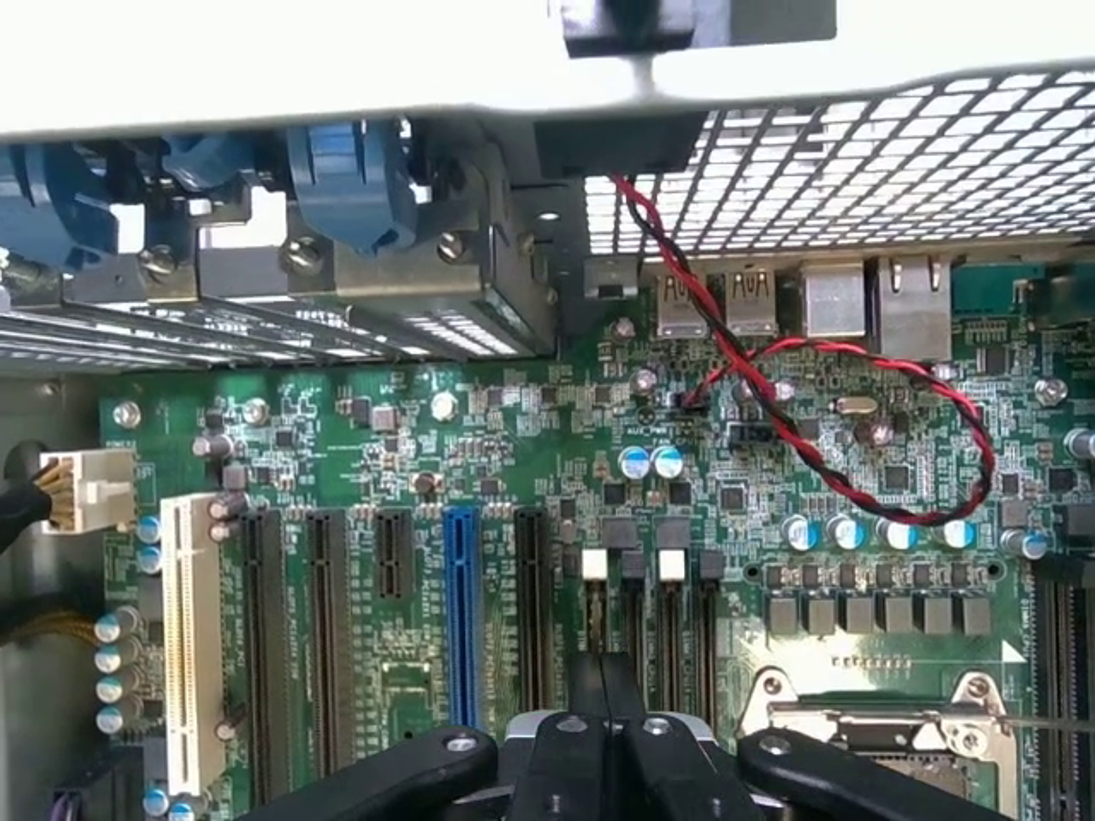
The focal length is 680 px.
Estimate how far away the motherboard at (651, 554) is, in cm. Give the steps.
Physical size ≈ 27.3 cm
Edge pixels: (107, 556), (1043, 554)
Apparent size = √((1043 − 107)² + (556 − 554)²) = 936 px
Depth = focal length × physical size ÷ apparent size = 680 × 27.3 ÷ 936 = 19.8 cm
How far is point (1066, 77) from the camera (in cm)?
7.8
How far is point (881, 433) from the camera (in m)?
0.18
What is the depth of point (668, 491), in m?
0.20
